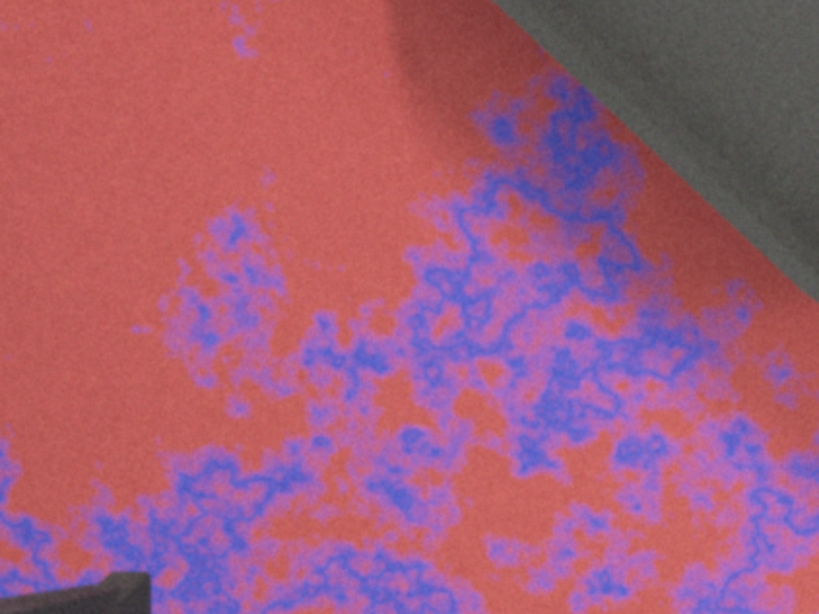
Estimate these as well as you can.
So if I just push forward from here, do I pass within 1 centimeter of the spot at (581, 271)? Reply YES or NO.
NO
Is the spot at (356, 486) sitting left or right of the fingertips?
Left
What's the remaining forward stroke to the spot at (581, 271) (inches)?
5.0 inches
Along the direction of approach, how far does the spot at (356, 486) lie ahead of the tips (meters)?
0.146 meters
